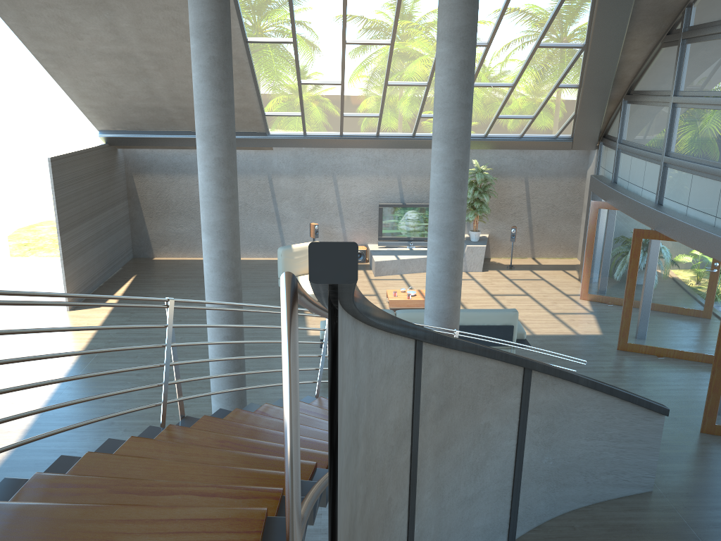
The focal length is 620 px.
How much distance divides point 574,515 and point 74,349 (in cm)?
754

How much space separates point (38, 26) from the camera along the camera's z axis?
370 inches

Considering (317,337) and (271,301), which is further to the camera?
(271,301)

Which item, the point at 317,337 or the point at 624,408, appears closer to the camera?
the point at 624,408

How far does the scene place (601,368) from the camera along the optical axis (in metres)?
9.28

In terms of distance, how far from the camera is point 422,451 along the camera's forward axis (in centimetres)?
403

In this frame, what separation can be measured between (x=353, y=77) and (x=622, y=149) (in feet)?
16.9

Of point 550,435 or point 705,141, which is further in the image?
point 705,141

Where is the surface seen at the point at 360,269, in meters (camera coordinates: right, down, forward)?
(0.01, -0.02, 14.21)

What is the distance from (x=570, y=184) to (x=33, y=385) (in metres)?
14.1

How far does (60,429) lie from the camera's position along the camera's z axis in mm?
2736

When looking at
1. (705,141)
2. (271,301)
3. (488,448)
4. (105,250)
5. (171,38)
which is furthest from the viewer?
(105,250)

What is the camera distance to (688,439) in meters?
7.41

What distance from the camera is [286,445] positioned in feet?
5.29

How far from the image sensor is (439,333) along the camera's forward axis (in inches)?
152

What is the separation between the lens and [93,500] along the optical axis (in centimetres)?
224

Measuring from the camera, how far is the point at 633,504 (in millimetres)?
6229

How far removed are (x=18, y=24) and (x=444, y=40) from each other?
7.02 metres

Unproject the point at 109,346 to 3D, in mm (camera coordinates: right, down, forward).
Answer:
(-3956, 1193, 9840)

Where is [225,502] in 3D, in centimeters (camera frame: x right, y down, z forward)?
(-48, 83, 224)

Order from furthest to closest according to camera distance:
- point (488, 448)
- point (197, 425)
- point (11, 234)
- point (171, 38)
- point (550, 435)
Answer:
point (11, 234), point (171, 38), point (550, 435), point (488, 448), point (197, 425)

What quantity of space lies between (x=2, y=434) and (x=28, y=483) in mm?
5920

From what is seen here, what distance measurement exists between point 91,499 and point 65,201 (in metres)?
10.1
